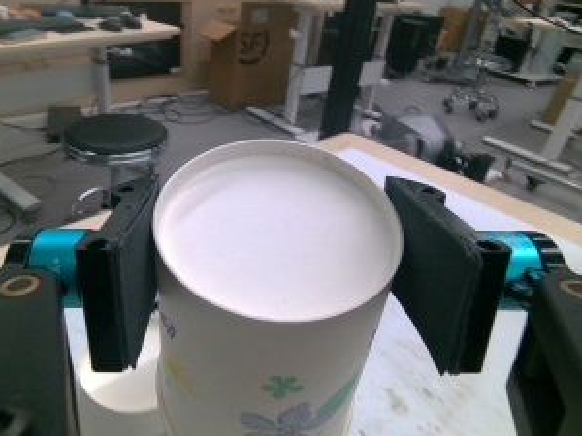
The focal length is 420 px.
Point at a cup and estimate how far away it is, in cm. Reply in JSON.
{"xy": [274, 291], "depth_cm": 8.0}
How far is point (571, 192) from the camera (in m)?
2.102
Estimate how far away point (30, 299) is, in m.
0.066
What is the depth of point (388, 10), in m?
2.346
